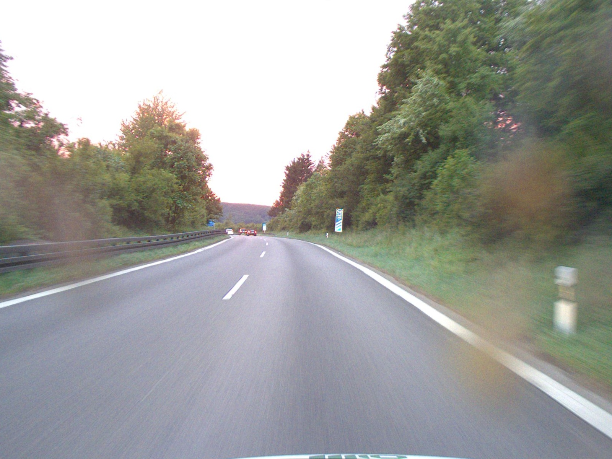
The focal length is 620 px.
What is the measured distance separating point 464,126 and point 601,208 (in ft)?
67.7

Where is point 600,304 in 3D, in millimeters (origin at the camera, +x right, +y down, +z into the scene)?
(4455, 1081, 9209)

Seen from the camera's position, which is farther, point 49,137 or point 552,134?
point 552,134

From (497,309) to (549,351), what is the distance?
278 centimetres

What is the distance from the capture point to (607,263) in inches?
459

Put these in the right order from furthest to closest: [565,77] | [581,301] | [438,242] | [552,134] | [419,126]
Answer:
[552,134]
[419,126]
[438,242]
[565,77]
[581,301]

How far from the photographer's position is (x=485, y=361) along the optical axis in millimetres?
7032

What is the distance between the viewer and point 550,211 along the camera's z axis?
1617 centimetres

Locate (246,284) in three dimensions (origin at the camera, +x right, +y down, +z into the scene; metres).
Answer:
(-1.57, 1.36, 16.26)

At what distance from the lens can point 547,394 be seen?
18.6 feet

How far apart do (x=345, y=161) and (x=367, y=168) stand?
469 centimetres

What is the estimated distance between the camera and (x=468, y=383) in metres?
6.14

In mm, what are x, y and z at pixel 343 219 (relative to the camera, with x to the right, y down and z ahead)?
(3775, -914, 61654)

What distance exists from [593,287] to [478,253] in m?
7.22

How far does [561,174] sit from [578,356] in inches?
331

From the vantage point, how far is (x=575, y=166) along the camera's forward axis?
15568mm

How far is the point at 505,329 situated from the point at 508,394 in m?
3.32

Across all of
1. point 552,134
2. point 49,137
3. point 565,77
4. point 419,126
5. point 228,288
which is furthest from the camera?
point 552,134

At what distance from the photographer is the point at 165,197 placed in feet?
143

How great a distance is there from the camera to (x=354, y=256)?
29.4 meters

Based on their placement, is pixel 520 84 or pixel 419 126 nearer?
pixel 520 84

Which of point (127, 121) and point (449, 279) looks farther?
point (127, 121)

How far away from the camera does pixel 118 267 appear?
69.9ft
